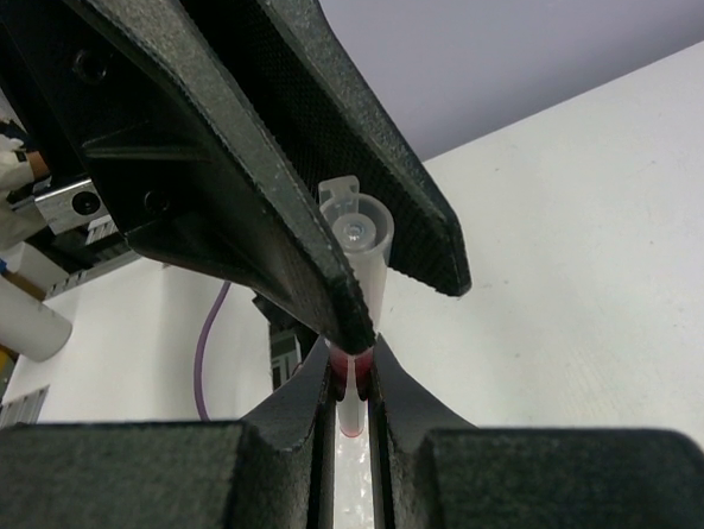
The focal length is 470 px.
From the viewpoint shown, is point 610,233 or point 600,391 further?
point 610,233

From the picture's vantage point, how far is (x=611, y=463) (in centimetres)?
3.2

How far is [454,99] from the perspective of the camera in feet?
2.293

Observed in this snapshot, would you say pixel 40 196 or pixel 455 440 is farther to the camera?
pixel 40 196

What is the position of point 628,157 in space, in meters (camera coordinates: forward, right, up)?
(0.569, 0.341, 0.132)

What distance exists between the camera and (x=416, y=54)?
644 millimetres

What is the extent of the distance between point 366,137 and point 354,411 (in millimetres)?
89

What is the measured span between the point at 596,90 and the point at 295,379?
28.49 inches

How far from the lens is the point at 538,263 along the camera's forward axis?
0.525 meters

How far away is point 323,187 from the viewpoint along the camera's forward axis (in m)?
0.074

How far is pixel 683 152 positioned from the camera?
21.35 inches

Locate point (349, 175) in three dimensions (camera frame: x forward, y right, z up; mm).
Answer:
(74, 0, 14)

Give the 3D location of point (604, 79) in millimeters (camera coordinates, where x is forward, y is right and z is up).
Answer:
(713, 390, 285)

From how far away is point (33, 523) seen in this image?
30 millimetres

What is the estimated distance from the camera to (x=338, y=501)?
43.8 centimetres

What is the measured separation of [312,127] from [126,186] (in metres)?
0.054

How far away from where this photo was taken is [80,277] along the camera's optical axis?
0.878 metres

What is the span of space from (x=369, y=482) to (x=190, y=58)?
0.442 m

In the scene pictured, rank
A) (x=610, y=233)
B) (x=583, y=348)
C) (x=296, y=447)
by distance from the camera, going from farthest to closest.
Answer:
1. (x=610, y=233)
2. (x=583, y=348)
3. (x=296, y=447)

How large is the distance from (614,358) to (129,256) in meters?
0.784

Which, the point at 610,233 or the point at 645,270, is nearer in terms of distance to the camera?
the point at 645,270

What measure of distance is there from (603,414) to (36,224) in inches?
62.51

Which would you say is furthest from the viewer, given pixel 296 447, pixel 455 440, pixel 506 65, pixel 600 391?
pixel 506 65
